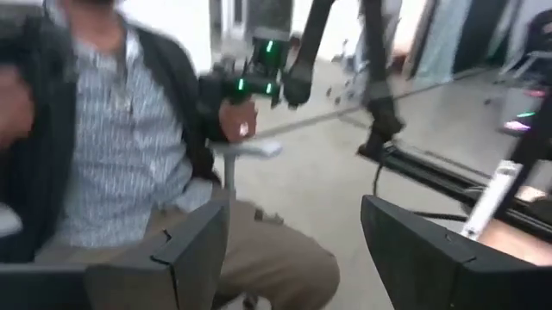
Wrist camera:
Query: Say whether the spot at (390, 101) is located less than 93cm from the camera that shot this. Reply YES or NO.
Result: YES
Query: Is the spot at (448, 223) at less than 20cm from the camera? Reply YES or NO.
Result: NO
Query: Give me the depth of the spot at (535, 220). Tell me briefly.
Result: The depth is 47.5cm.
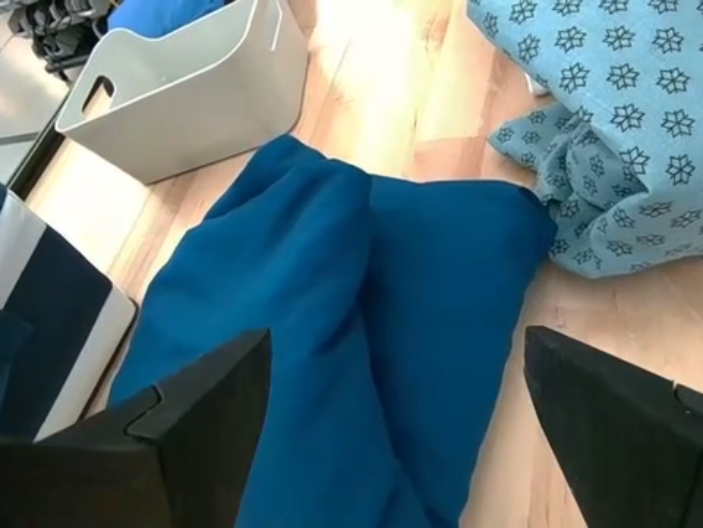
Query: Say whether the spot at (88, 351) is located less than 20cm from the camera that shot this. Reply YES or NO.
Result: NO
Query: Is the navy garment seen at (355, 336) at less than 10cm from the camera? Reply YES or NO.
Result: NO
Query: Give me the depth of the spot at (672, 505). Tell me briefly.
Result: The depth is 6.2cm.
